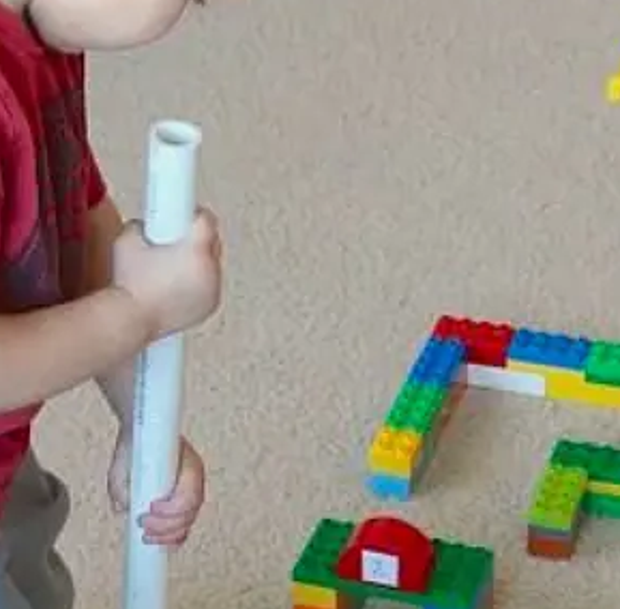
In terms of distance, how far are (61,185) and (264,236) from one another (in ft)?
2.43

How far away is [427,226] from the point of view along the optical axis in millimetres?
1849

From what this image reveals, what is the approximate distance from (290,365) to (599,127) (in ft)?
1.38

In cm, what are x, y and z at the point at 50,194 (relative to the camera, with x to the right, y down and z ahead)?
(-12, -5, 107)

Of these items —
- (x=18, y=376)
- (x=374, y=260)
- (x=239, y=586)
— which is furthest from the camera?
(x=374, y=260)

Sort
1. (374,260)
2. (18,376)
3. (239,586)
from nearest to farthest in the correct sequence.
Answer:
(18,376) → (239,586) → (374,260)

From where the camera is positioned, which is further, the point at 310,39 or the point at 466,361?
the point at 310,39

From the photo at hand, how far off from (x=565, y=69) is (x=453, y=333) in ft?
1.45

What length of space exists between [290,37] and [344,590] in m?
0.77

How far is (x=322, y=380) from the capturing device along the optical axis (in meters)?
1.69

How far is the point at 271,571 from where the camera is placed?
1.53m

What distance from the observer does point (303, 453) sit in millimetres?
1625

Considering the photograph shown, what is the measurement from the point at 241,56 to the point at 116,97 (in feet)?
0.42

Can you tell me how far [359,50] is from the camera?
81.7 inches

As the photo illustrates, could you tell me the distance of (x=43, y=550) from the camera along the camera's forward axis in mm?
1286

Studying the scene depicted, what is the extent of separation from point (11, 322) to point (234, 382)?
2.15ft

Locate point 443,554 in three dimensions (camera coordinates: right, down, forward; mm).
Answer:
(83, 155, 1453)

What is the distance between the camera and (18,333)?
1.03 metres

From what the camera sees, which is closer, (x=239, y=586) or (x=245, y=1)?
(x=239, y=586)

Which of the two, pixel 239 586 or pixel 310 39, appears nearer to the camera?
pixel 239 586

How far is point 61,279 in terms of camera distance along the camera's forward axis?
113cm

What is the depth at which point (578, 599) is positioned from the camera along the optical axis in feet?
4.95

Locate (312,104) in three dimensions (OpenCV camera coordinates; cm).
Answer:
(0, -17, 200)
